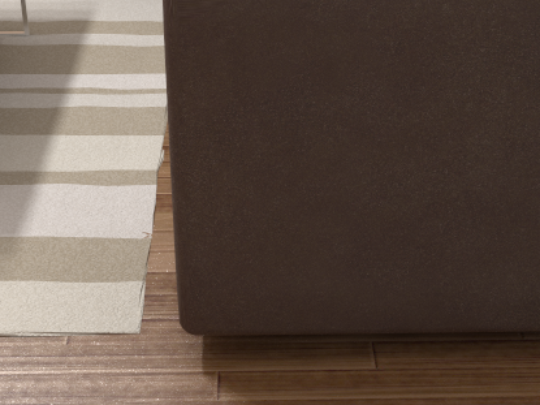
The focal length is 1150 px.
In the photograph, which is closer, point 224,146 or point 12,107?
point 224,146

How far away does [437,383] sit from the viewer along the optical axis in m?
2.05

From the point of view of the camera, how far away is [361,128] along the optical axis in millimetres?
1872

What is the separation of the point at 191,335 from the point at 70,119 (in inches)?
41.5

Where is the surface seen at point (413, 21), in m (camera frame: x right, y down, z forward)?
(0.22, -0.28, 1.79)

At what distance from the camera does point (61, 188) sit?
269cm

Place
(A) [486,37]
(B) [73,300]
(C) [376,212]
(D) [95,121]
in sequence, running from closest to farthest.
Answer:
(A) [486,37], (C) [376,212], (B) [73,300], (D) [95,121]

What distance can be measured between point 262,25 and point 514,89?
416 millimetres

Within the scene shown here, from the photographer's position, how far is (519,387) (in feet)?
6.68

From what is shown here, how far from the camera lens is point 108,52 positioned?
11.4 feet

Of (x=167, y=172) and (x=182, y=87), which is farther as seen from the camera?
(x=167, y=172)

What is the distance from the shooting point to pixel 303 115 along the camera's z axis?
1859 mm

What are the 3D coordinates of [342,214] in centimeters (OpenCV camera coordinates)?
(12, 2, 195)

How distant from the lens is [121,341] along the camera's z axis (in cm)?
216

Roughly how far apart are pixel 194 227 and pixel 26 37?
182 centimetres

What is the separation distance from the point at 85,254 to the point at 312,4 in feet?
2.96

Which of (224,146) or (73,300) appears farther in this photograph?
(73,300)

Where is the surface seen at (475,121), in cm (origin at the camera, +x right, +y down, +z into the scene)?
(33, -13, 187)

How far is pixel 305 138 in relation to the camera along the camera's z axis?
188cm

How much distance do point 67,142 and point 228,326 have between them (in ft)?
3.38

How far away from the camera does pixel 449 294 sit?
2.03m

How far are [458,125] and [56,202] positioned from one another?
3.65 feet

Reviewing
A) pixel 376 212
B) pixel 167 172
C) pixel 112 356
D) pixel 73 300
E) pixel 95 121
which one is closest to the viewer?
pixel 376 212
